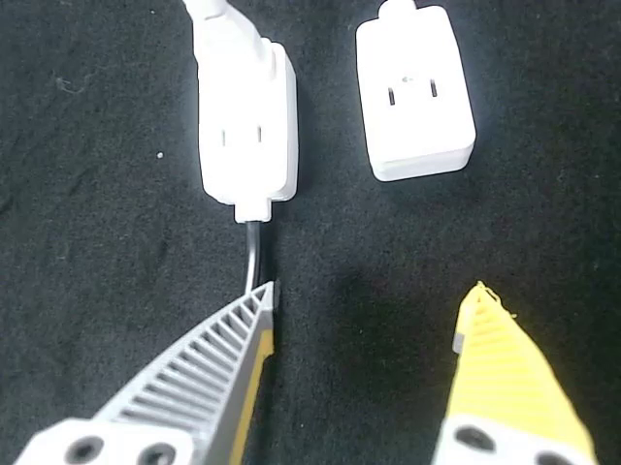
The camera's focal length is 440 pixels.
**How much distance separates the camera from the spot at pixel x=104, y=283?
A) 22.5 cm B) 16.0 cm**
B

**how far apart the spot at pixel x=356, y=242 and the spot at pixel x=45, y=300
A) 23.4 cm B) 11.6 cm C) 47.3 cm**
B

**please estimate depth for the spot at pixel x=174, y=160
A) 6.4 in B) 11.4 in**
A

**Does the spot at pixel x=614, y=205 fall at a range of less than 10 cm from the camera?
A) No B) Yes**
A

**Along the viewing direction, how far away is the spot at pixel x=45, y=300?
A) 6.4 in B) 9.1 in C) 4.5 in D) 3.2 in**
A

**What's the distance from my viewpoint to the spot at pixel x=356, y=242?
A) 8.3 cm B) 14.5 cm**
B

